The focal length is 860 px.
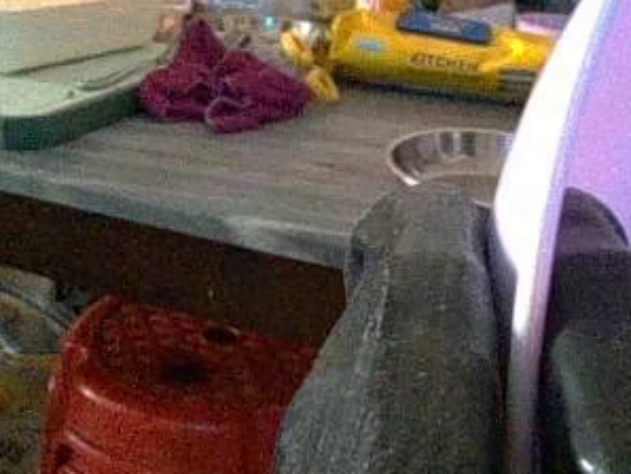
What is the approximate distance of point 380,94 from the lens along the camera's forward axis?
79.5cm

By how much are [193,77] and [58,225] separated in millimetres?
184

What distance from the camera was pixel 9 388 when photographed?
1.066 m

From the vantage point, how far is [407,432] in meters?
0.058

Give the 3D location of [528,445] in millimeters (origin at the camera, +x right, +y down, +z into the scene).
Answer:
(16, 16, 65)

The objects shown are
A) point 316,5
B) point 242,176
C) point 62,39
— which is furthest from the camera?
point 316,5

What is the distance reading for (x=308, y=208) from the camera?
0.523 metres

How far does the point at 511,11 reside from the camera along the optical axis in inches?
36.76

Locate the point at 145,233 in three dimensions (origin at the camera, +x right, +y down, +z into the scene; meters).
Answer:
(-0.102, -0.003, 0.532)

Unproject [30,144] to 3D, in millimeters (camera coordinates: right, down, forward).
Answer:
(-188, -62, 585)

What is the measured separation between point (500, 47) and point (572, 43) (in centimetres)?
73.7

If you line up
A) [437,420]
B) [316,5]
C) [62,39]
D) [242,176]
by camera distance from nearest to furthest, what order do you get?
[437,420], [242,176], [62,39], [316,5]

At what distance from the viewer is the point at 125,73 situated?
700mm

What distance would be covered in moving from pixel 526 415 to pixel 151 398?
30.04 inches

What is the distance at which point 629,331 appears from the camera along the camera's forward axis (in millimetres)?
64

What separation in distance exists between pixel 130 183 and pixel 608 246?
0.491 metres

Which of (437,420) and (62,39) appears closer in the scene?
(437,420)

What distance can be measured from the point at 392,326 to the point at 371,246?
1.4 centimetres

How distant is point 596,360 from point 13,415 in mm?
1146

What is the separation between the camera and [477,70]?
758mm

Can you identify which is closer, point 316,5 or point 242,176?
point 242,176

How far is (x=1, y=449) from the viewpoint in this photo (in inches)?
45.72
